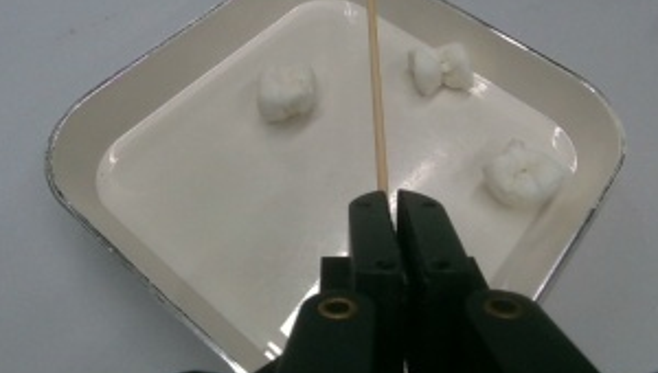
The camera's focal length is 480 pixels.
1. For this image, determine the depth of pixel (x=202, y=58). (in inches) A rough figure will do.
7 inches
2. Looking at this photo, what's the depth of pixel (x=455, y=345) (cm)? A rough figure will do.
7 centimeters
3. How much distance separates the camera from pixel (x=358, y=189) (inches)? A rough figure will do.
6 inches
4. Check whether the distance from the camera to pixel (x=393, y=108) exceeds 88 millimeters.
Yes
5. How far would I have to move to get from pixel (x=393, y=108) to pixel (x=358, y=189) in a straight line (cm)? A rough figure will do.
4 centimeters
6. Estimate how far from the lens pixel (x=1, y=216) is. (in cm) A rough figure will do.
16 centimeters
